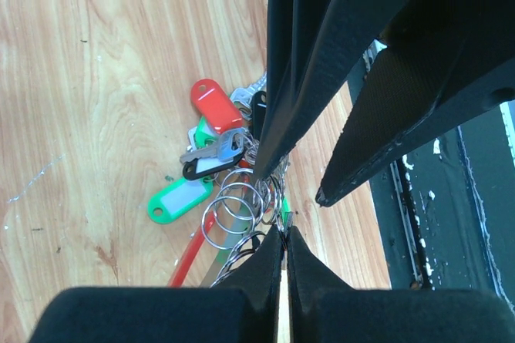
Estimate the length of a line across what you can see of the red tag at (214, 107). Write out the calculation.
Actual span ≈ 2.2 cm
Edges: (204, 115), (228, 97)
Span in pixels = √((228 - 204)² + (115 - 97)²) = 30 px
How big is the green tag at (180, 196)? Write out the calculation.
Actual span ≈ 4.8 cm
Edges: (150, 217), (208, 178)
Span in pixels = √((208 - 150)² + (217 - 178)²) = 70 px
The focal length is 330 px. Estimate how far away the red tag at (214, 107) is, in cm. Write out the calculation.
Depth = focal length × actual span / span in pixels = 330 × 2.2 / 30 = 24.2 cm
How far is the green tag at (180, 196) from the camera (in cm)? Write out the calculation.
Depth = focal length × actual span / span in pixels = 330 × 4.8 / 70 = 22.6 cm
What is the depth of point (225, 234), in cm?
24.4
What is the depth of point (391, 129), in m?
0.121
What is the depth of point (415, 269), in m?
0.295
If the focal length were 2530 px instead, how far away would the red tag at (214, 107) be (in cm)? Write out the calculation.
Depth = focal length × actual span / span in pixels = 2530 × 2.2 / 30 = 185.5 cm
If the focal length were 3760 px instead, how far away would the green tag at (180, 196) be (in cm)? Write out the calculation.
Depth = focal length × actual span / span in pixels = 3760 × 4.8 / 70 = 257.8 cm
